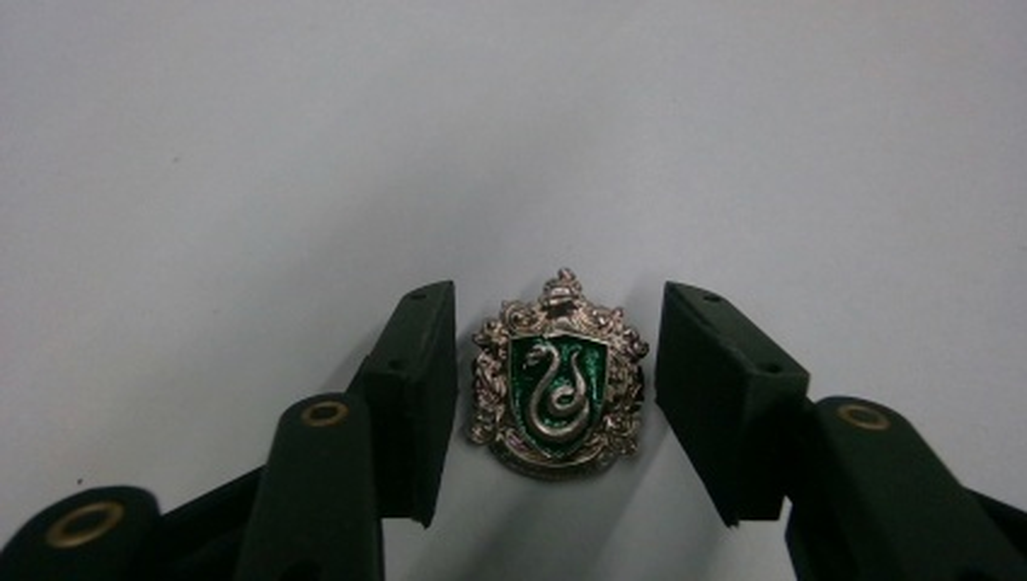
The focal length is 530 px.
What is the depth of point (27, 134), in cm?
13.4
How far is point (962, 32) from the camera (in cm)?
15.5
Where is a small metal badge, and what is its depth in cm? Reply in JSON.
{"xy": [558, 374], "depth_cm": 8.9}
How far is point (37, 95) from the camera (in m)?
0.138
